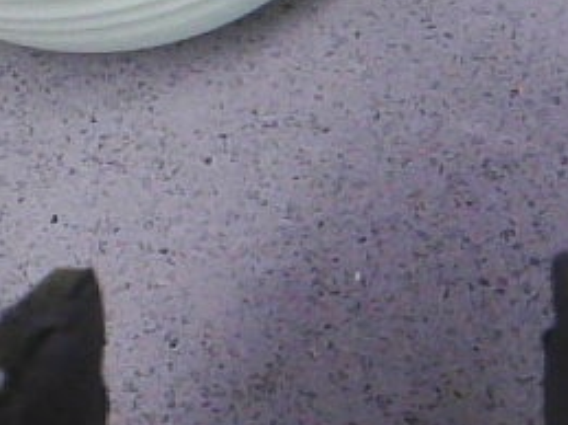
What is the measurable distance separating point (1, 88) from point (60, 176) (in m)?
0.04

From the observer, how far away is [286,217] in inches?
12.16

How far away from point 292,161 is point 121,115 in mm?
57

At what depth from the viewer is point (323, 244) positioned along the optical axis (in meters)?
0.30

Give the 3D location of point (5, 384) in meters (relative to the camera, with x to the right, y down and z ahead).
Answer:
(-0.022, 0.013, 0.088)

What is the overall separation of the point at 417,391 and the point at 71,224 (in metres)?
0.11

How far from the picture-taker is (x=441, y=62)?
0.32m

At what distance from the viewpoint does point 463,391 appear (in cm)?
28.1

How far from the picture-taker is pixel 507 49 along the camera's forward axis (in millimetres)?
319

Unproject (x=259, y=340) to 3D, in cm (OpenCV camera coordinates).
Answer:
(-0.6, 3.4, 29.6)

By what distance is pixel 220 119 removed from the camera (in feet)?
1.07

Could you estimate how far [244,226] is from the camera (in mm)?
310

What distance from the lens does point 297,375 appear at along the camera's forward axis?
290mm

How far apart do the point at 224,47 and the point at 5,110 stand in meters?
0.07

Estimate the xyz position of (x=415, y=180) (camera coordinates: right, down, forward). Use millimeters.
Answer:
(37, -9, 307)

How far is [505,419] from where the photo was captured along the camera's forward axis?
0.907 feet

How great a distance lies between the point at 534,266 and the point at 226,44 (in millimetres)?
118
